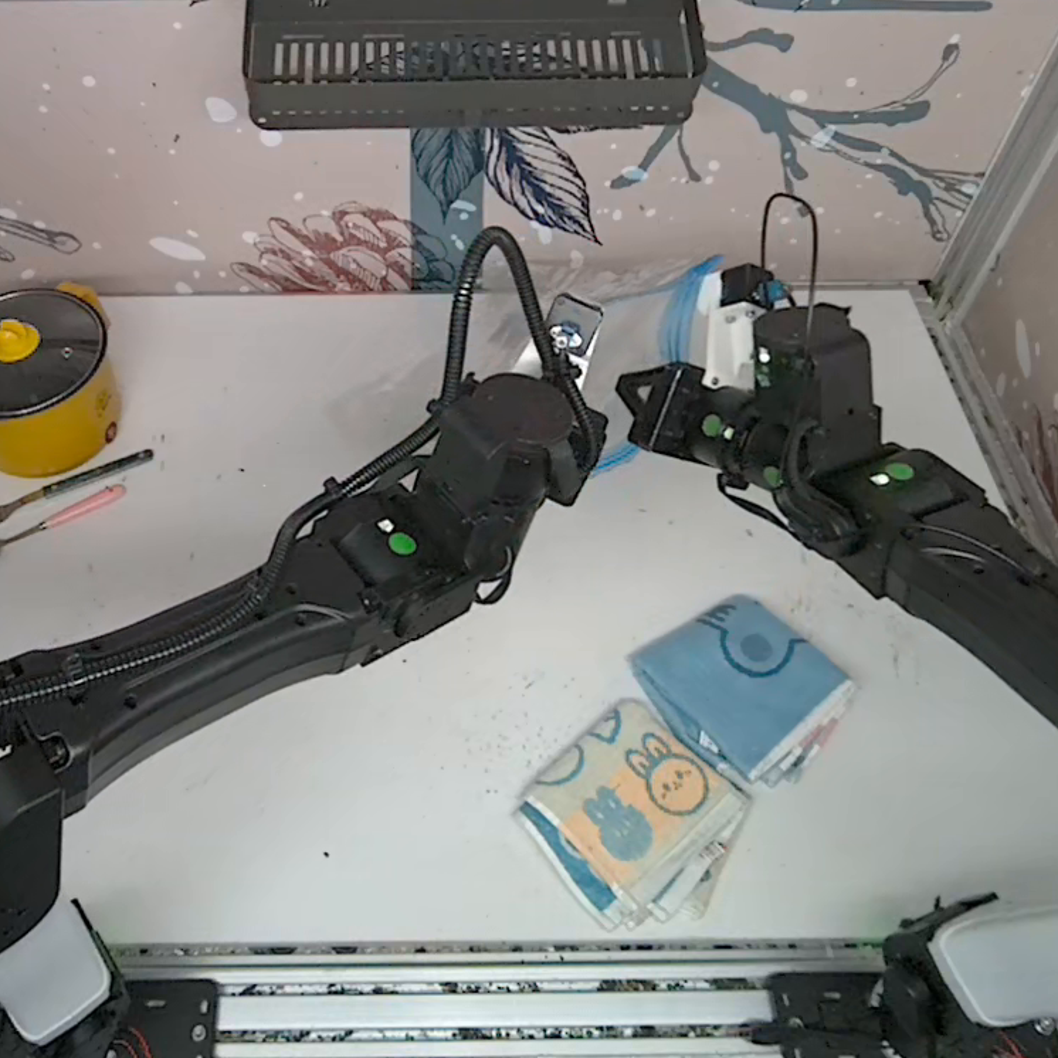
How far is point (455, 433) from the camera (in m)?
0.559
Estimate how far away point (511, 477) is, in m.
0.562
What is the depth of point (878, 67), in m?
1.041
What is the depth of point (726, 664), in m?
0.910
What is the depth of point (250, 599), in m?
0.507
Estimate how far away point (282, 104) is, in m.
0.923
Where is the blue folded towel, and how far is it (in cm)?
(743, 681), 90.4 cm
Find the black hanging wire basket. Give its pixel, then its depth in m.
(315, 60), 0.948 m
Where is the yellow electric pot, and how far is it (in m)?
(26, 375), 1.090 m
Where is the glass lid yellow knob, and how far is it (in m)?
(23, 351), 0.996 m
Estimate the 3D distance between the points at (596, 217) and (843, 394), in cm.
62.4
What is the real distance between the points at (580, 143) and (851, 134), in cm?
29.3
